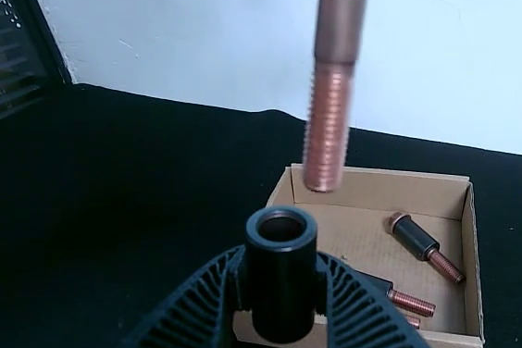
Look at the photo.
(1) Range to the black sleeve? Roughly is fine.
Solution: Around 11 centimetres.
(2) How broad is the black sleeve? Roughly is fine.
Solution: Around 2 centimetres.
(3) Estimate the physical length of the black sleeve from the picture. Roughly is fine.
Solution: Around 4 centimetres.
